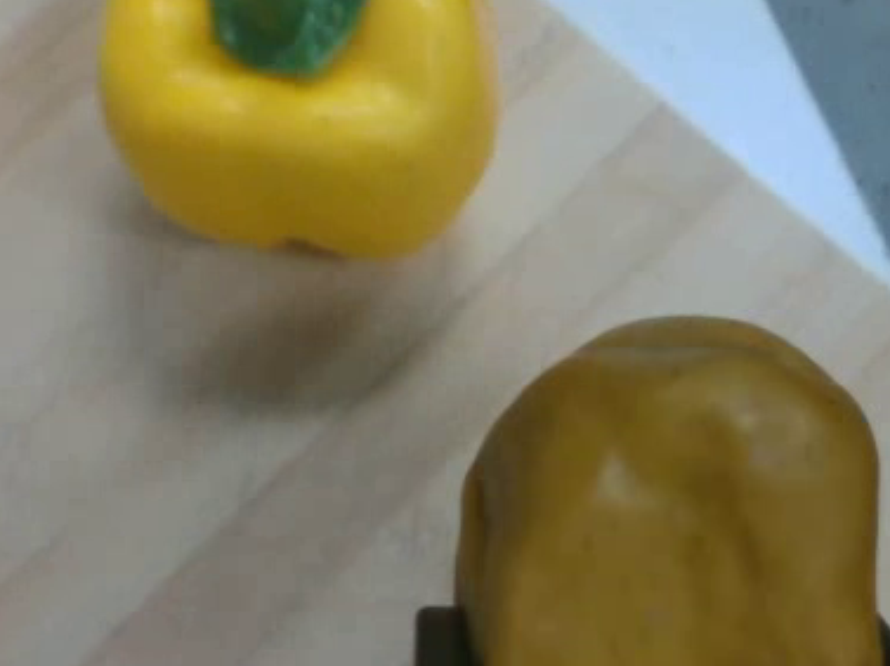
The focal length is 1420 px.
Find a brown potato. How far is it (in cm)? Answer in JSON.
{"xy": [671, 601], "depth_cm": 15.4}
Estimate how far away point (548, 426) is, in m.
0.164
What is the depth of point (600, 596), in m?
0.155
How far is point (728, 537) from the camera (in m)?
0.154
